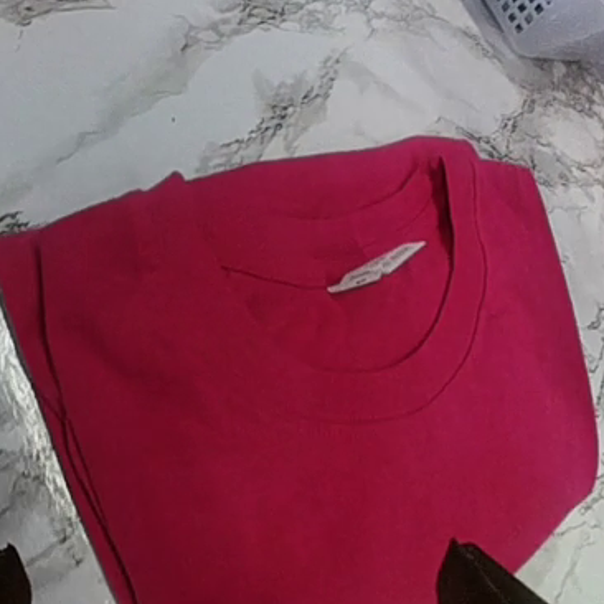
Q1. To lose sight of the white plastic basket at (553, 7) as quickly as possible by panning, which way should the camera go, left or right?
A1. left

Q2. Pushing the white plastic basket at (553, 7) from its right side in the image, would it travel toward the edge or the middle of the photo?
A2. the middle

